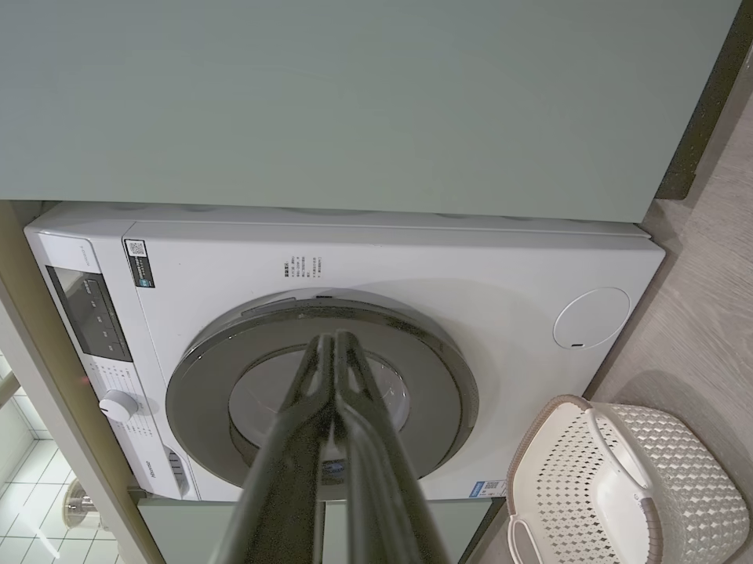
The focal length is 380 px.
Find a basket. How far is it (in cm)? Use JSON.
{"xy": [685, 486], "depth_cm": 38.8}
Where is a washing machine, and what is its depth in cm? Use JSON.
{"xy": [426, 258], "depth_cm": 47.4}
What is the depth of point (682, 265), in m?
0.499
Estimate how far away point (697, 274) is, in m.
0.478
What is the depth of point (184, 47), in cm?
35.1
